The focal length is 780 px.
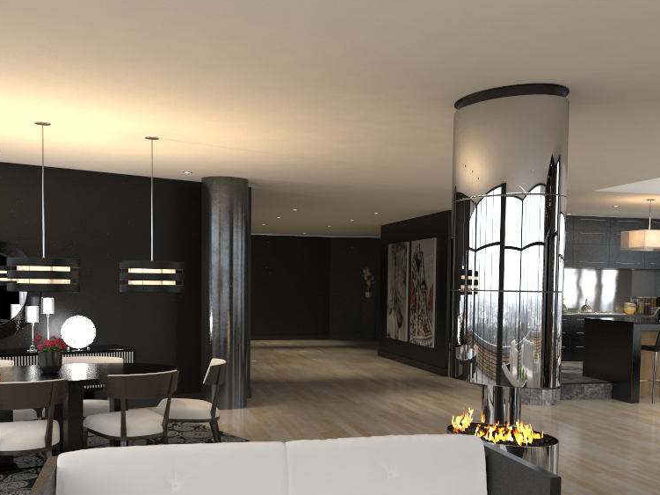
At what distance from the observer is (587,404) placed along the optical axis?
32.1 feet

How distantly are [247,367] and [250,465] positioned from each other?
6.78 meters

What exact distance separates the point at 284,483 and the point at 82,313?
6072mm

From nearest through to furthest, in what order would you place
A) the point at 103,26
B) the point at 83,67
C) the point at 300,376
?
the point at 103,26
the point at 83,67
the point at 300,376

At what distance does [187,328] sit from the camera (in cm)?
957

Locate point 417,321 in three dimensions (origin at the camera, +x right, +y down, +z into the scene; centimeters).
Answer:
(158, 133, 1385)

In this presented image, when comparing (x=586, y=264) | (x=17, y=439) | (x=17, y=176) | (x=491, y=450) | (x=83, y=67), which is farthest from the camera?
(x=586, y=264)

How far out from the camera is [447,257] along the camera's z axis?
12.7 m

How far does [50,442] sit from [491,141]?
3.70 meters

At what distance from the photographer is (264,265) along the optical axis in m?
20.3

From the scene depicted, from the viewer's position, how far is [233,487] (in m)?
3.29

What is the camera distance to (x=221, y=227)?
9.18 m

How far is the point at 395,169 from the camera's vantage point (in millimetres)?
8368

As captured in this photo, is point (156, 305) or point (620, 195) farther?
point (620, 195)

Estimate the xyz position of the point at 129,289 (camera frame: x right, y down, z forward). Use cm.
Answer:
(-167, 36, 654)

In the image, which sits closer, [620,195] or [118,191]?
[118,191]

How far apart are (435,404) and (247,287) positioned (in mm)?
2773

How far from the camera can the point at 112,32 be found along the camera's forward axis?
157 inches

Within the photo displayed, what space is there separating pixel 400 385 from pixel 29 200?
5746 millimetres

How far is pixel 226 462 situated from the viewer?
3312 millimetres

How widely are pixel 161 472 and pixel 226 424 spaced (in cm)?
501

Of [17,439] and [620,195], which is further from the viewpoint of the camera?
[620,195]

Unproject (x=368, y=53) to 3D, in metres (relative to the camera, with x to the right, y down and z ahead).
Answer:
(0.21, -1.02, 4.23)
